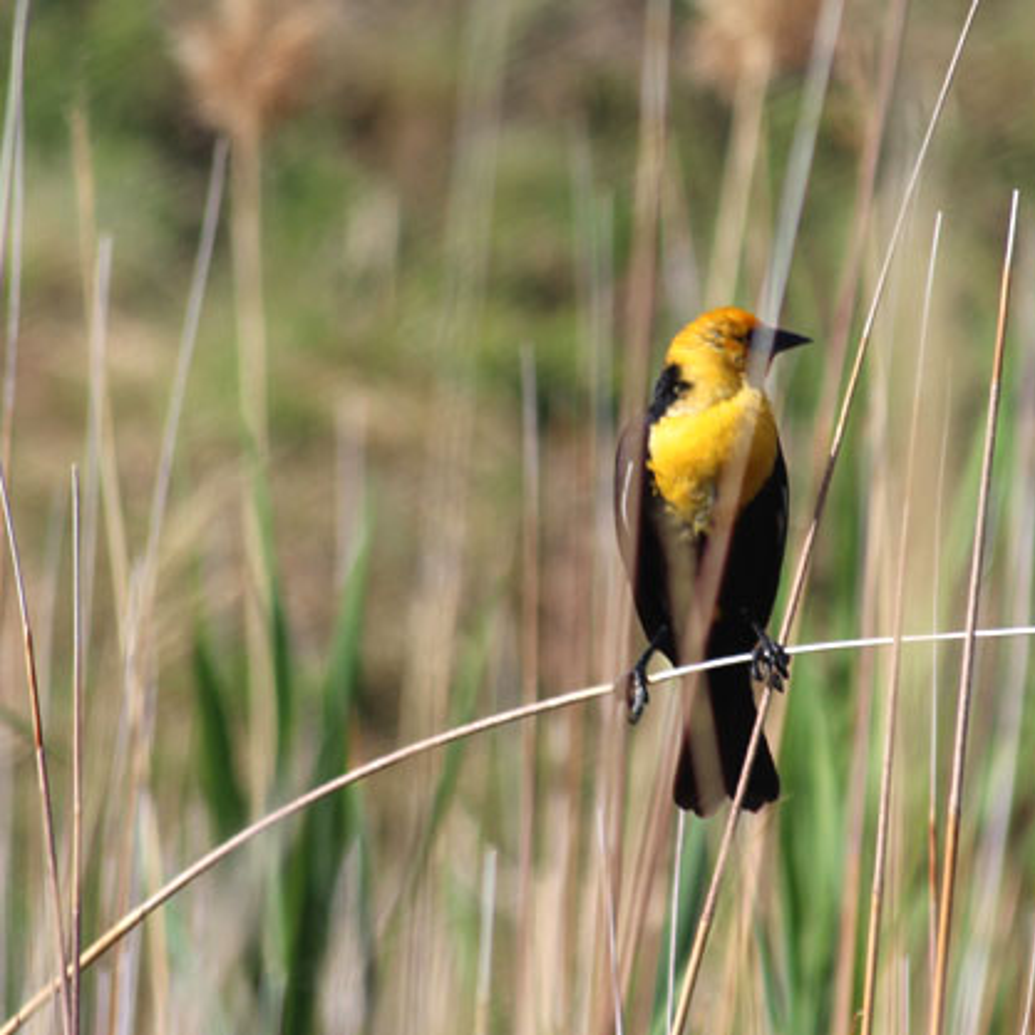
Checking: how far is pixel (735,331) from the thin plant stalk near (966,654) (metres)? About 0.330 metres.
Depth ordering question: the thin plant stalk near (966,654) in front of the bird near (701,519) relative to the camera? Yes.
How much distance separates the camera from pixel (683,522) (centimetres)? About 137.3 centimetres.
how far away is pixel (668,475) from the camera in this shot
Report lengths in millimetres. About 1363 millimetres.
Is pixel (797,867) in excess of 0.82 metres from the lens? Yes.
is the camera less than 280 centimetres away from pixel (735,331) Yes.
